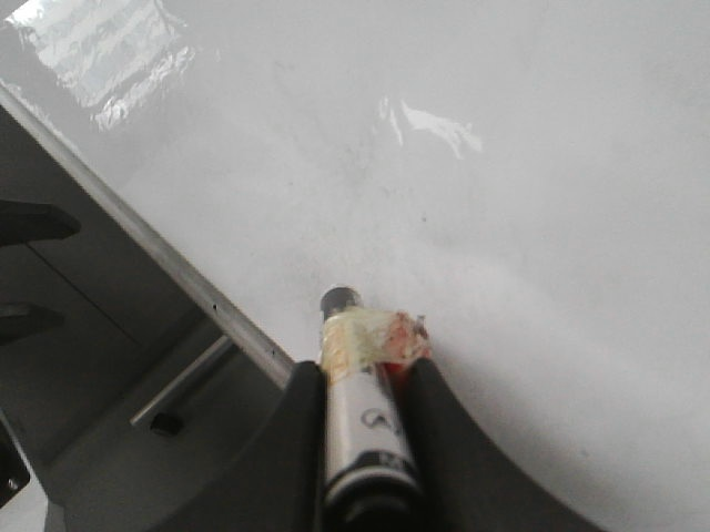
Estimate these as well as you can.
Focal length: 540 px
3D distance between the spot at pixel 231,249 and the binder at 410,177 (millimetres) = not in frame
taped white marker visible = yes
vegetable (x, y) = not in frame
